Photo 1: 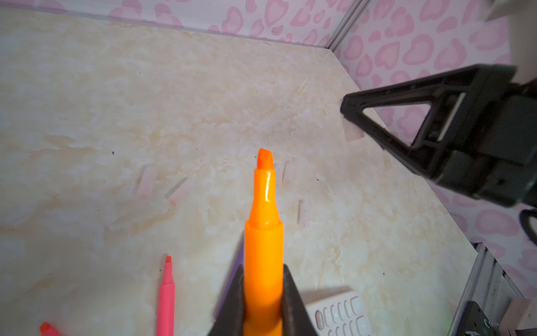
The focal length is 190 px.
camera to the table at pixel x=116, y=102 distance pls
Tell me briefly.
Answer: The camera is 272 mm from the table at pixel x=116, y=102.
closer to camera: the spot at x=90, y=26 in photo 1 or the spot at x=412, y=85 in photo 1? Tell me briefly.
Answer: The spot at x=412, y=85 in photo 1, it seems.
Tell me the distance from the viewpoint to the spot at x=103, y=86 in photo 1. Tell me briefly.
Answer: It's about 274 mm away.
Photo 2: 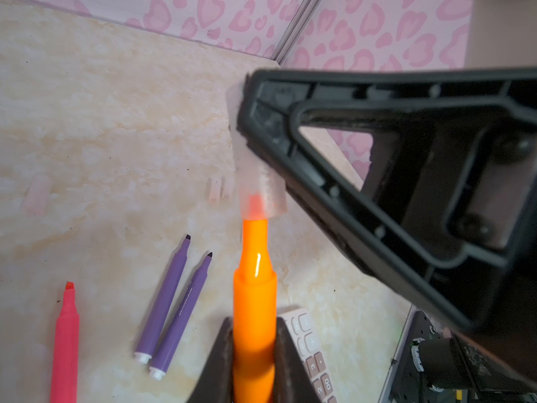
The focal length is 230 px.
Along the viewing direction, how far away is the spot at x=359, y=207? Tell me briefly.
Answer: Close to 63 mm.
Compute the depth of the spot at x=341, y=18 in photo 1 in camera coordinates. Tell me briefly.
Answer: About 625 mm from the camera.
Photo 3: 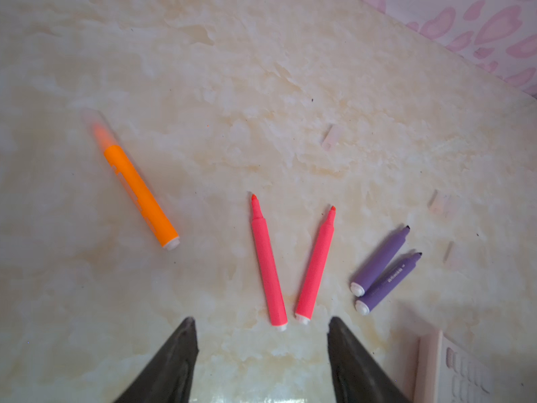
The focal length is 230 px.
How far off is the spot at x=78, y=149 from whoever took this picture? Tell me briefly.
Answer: It's roughly 192 mm from the lens.
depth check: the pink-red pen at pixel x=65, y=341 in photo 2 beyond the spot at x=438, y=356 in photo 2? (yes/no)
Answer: no
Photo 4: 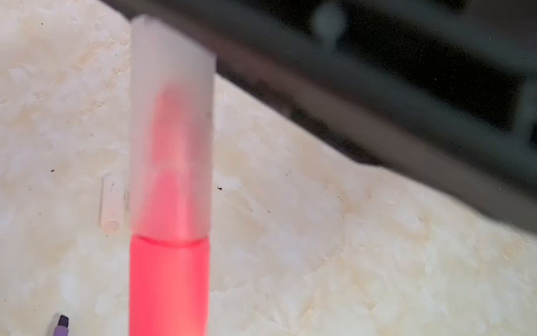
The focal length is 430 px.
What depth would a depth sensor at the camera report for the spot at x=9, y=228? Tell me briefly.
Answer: 241 mm or so.
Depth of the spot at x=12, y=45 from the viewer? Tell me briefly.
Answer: It's about 326 mm away.
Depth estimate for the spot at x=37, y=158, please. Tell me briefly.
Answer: Somewhere near 278 mm.
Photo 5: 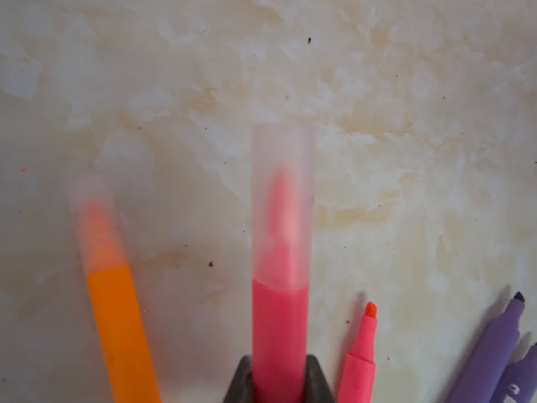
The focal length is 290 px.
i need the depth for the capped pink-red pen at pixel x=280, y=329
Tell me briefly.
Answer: I'd estimate 71 mm.
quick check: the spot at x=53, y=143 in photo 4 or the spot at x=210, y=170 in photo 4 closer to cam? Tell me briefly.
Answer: That's the spot at x=210, y=170 in photo 4.
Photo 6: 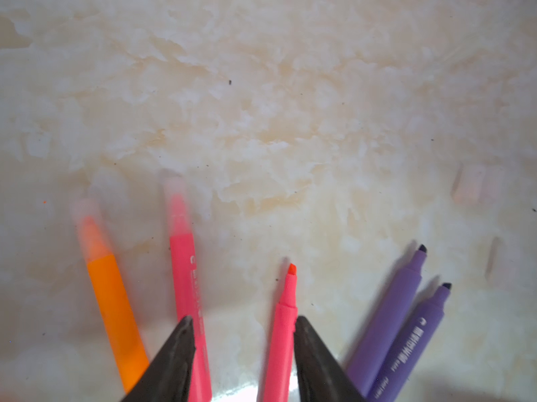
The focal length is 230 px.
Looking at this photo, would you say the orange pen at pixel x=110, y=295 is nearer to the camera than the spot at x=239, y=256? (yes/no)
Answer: yes
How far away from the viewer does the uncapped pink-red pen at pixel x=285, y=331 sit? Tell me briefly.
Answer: That's 150 mm.
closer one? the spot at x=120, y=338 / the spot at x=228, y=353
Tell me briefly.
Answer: The spot at x=120, y=338, by the look of it.
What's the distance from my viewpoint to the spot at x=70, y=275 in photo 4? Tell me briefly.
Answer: Somewhere near 245 mm.
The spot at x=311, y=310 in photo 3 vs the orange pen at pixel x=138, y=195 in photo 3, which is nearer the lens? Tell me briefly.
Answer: The nearer one is the orange pen at pixel x=138, y=195 in photo 3.
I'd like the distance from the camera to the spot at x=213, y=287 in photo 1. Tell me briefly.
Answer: I'd say 220 mm.
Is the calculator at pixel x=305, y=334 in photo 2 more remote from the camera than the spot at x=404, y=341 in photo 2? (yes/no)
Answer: no
